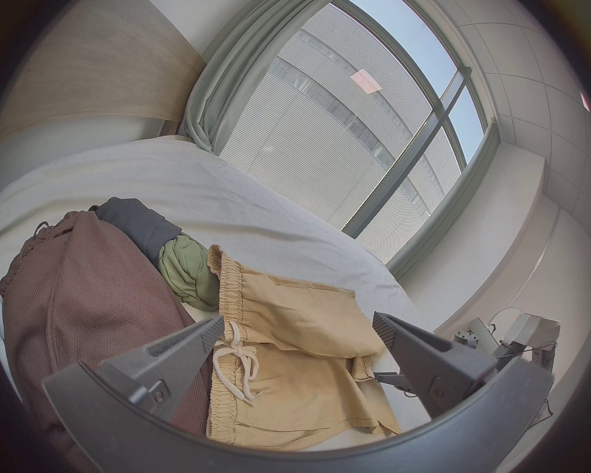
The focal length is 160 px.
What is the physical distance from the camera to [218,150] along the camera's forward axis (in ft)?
3.00

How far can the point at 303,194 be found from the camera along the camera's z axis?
1297mm

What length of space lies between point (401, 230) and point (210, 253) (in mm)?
1857

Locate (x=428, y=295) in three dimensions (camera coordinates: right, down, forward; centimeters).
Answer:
(154.3, 68.6, 144.9)

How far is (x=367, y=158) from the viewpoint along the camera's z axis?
3.976ft

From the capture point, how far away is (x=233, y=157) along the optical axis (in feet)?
3.38

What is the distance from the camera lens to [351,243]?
1.19 metres

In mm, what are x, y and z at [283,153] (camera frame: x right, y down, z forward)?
(-90, -611, 1093)

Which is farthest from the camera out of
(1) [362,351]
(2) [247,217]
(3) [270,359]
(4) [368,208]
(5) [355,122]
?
(4) [368,208]

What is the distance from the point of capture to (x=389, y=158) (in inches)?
48.72

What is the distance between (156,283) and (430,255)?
2.35 meters

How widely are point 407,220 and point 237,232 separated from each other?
1.76 metres

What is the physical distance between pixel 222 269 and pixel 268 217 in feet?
1.40

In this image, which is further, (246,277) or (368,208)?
(368,208)

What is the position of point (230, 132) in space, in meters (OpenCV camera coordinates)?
(-0.415, -0.668, 0.875)

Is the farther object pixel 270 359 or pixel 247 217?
pixel 247 217

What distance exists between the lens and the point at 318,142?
1091 mm

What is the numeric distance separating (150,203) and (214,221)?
0.16 m

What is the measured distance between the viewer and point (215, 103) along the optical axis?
0.68 m

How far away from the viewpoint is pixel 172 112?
0.57m

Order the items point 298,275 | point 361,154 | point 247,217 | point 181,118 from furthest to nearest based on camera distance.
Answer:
1. point 361,154
2. point 181,118
3. point 247,217
4. point 298,275

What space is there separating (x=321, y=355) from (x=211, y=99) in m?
1.16

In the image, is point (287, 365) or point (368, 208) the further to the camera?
point (368, 208)
